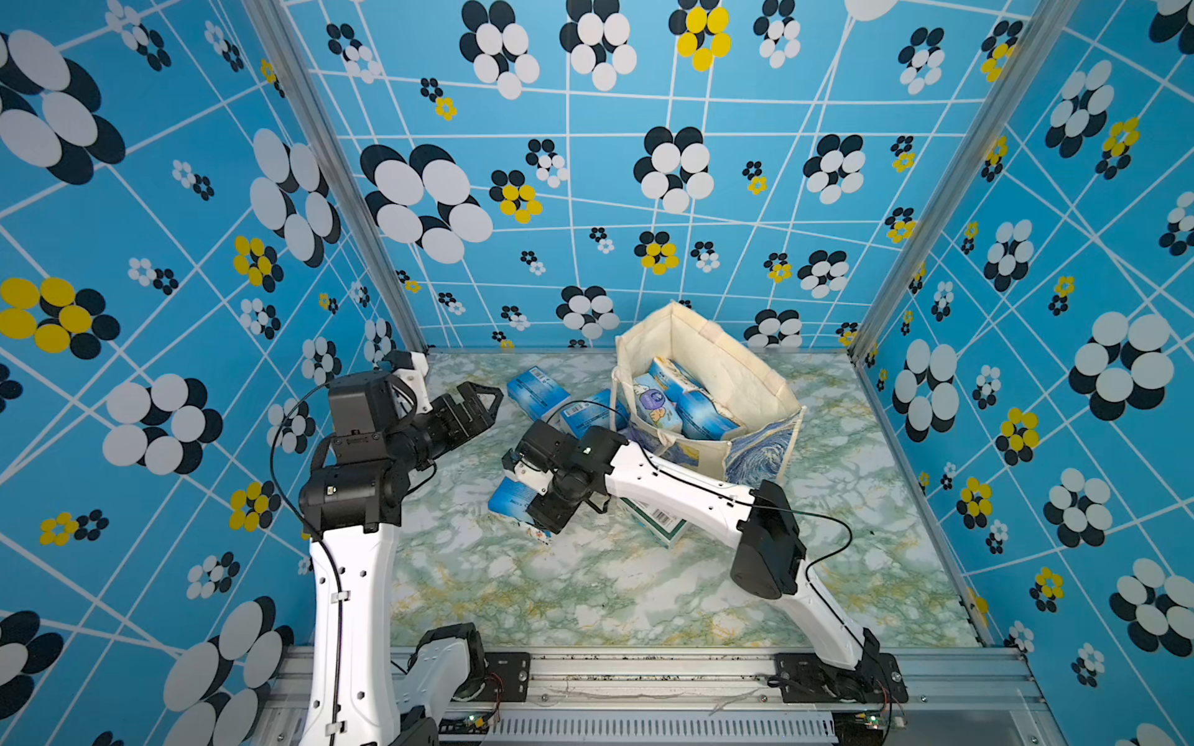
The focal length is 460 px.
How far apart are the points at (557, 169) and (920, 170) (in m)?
0.710
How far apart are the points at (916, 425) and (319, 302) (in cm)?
129.6
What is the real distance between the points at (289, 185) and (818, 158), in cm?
95.8
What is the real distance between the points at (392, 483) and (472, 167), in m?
0.708
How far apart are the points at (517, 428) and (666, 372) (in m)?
0.375
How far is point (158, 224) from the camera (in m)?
0.554
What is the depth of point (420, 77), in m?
0.783
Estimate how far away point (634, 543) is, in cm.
90.1
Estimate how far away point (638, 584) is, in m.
0.852
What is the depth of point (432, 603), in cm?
83.0
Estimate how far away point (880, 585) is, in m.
0.849
